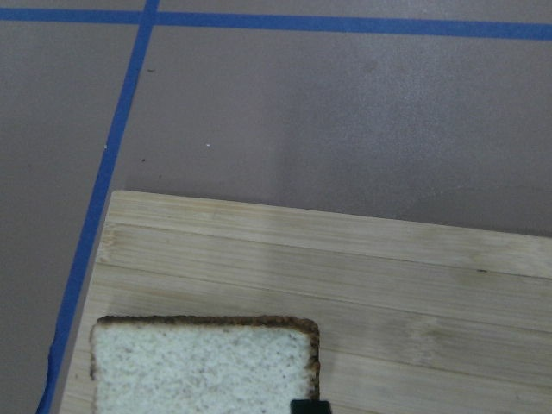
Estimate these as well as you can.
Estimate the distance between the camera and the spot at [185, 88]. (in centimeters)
25.4
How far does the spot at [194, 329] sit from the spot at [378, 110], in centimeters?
15.3
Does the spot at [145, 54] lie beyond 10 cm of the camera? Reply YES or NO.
YES.
